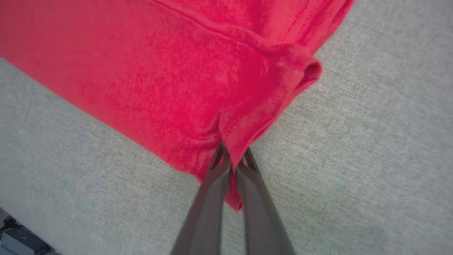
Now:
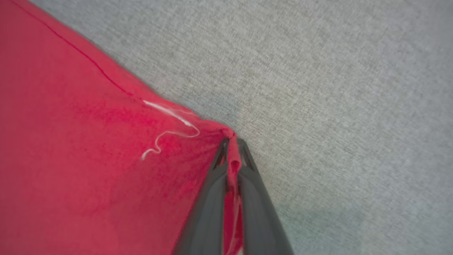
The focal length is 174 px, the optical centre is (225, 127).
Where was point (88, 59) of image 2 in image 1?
out of view
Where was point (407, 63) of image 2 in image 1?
out of view
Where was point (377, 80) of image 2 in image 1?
out of view
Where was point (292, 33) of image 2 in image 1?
out of view
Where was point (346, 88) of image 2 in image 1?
out of view
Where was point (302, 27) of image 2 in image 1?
out of view
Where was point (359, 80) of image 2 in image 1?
out of view
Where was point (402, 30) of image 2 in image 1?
out of view
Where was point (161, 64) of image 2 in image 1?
out of view
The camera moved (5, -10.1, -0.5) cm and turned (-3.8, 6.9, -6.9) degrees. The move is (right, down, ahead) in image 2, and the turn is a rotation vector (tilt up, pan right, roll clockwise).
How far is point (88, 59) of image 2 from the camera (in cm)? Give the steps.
Match in image 1: out of view, so can't triangulate
Estimated depth ≈ 9.1 cm
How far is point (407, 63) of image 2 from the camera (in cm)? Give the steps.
Match in image 1: out of view, so can't triangulate
Estimated depth ≈ 10.0 cm
